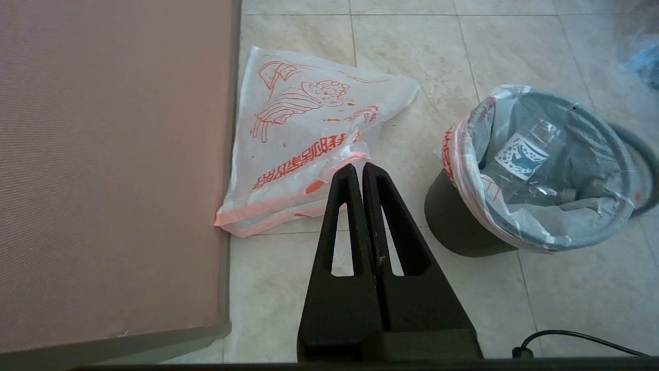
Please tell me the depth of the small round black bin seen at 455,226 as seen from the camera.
Roughly 0.618 m

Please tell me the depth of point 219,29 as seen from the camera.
Roughly 0.678 m

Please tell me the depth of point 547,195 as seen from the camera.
Roughly 0.574 m

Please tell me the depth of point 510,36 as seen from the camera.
Roughly 0.974 m

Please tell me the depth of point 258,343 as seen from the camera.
Roughly 0.606 m

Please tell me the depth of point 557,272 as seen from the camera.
Roughly 0.715 m

